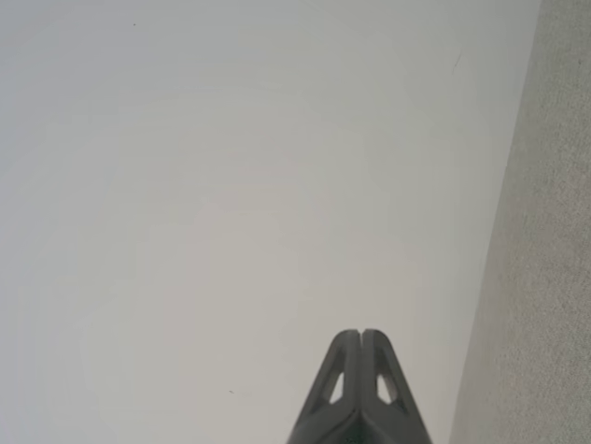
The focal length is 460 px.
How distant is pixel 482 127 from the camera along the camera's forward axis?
523mm

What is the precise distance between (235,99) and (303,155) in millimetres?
93

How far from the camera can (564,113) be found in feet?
0.805

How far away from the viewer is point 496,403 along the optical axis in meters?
0.324

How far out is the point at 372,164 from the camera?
20.93 inches

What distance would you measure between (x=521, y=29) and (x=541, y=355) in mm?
379

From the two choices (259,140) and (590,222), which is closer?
(590,222)

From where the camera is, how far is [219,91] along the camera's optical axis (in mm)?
512

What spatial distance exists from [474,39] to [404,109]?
103 mm

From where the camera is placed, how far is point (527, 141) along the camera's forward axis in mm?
301

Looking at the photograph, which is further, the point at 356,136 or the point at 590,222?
the point at 356,136

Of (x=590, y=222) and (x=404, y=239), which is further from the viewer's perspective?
(x=404, y=239)

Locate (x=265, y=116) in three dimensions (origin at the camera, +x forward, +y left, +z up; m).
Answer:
(0.519, 0.030, 0.113)

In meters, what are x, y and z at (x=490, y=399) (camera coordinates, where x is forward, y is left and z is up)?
(0.336, -0.153, -0.139)

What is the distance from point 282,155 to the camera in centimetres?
53.2

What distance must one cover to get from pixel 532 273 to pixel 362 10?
0.339m

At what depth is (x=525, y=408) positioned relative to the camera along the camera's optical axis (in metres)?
0.270

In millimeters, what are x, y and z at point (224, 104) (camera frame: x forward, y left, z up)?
(516, 73, 124)

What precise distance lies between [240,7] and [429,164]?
259mm

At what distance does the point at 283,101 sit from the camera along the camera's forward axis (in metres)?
0.514

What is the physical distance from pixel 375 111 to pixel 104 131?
0.956 ft
